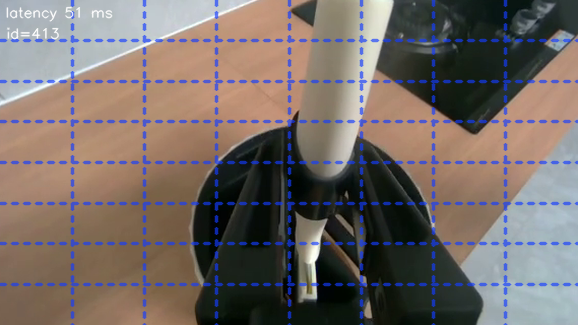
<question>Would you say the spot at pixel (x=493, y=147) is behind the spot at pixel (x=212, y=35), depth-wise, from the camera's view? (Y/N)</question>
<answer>N.</answer>
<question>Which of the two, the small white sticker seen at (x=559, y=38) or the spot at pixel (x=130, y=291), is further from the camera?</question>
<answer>small white sticker seen at (x=559, y=38)</answer>
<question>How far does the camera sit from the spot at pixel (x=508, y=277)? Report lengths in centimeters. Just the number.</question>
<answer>123.3</answer>
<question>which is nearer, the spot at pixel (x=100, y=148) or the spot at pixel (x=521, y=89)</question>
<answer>spot at pixel (x=100, y=148)</answer>
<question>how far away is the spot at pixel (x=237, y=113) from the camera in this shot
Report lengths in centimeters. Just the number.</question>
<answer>50.3</answer>
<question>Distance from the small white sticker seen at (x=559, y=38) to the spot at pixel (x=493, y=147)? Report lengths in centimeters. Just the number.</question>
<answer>35.0</answer>
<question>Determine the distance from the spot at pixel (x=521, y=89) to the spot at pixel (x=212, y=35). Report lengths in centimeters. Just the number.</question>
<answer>56.0</answer>
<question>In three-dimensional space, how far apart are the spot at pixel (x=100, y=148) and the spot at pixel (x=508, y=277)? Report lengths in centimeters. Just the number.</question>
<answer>141.4</answer>
